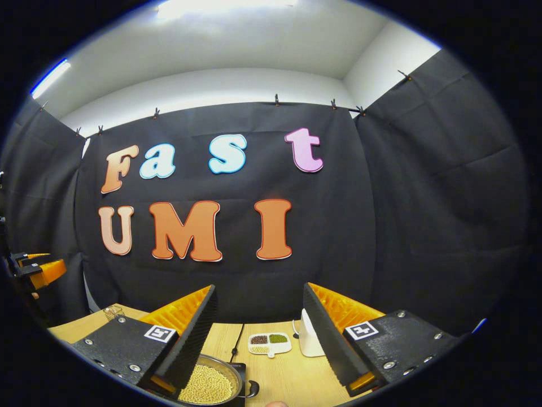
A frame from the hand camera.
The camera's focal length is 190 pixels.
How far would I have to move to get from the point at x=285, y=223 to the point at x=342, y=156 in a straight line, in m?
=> 0.527 m
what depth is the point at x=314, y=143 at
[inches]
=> 35.4 in
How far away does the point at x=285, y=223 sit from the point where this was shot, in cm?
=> 82.1 cm
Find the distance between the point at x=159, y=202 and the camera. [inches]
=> 30.0 in
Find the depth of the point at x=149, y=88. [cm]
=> 98.8 cm
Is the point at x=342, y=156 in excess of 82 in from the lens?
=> Nope
